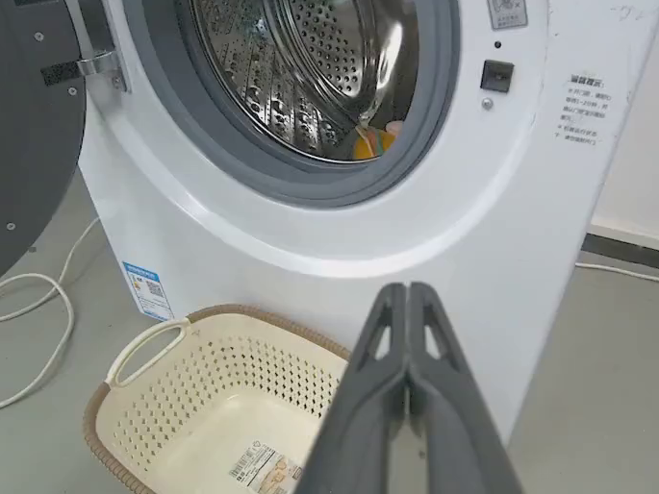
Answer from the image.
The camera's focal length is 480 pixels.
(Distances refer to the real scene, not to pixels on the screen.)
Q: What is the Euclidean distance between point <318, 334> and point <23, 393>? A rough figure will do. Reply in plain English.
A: It comes to 19 inches.
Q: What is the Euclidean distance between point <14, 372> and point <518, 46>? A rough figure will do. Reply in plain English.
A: It comes to 33 inches.
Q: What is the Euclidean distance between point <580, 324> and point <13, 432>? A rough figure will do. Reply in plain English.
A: It comes to 35 inches.
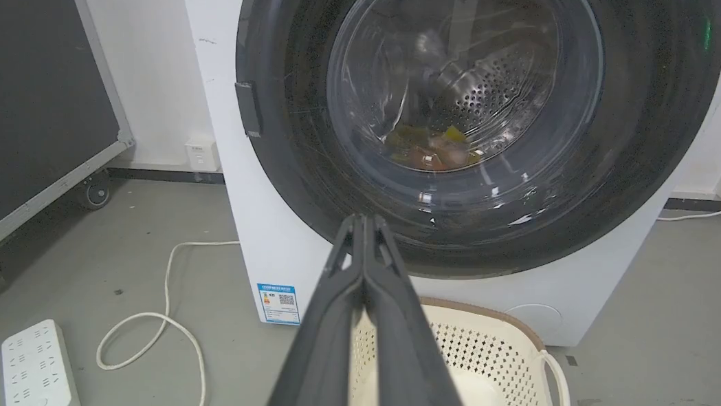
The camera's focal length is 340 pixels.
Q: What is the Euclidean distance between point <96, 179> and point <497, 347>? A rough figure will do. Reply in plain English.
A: It comes to 48 inches.
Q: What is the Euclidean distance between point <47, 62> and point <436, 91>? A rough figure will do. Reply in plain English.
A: It comes to 38 inches.
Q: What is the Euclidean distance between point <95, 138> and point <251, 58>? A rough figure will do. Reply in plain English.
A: It comes to 35 inches.
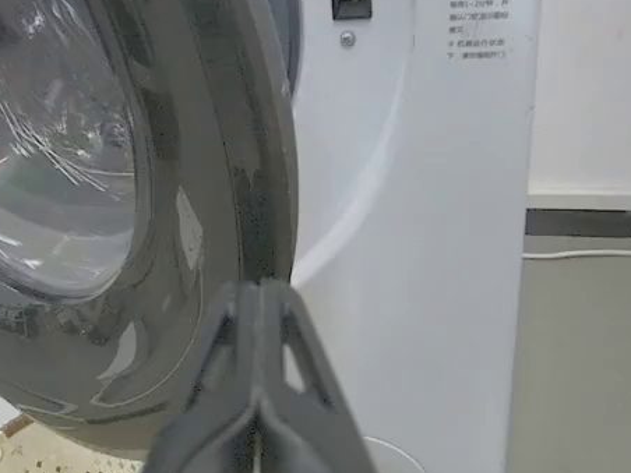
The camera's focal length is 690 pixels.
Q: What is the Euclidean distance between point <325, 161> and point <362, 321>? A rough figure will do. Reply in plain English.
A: It comes to 5 inches.
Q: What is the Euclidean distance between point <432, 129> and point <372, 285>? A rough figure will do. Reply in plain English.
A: It comes to 5 inches.
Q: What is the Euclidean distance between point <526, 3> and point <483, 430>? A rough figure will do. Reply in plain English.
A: It comes to 12 inches.
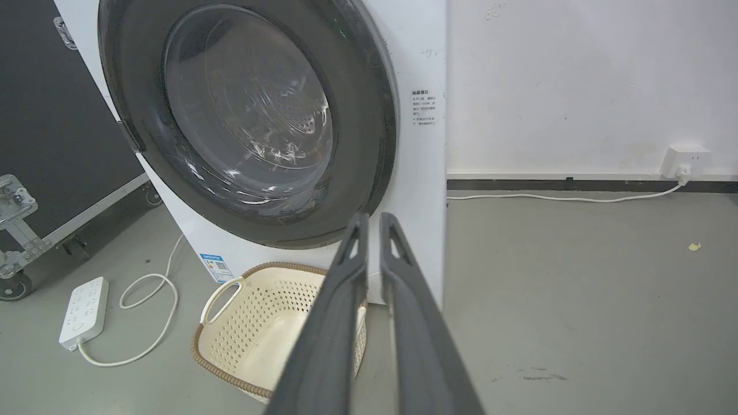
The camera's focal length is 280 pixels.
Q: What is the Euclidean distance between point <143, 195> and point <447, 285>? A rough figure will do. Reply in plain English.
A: It comes to 53 inches.
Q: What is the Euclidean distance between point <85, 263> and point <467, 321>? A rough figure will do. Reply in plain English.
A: It comes to 53 inches.
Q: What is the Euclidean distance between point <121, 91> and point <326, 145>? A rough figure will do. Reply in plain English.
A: It comes to 14 inches.
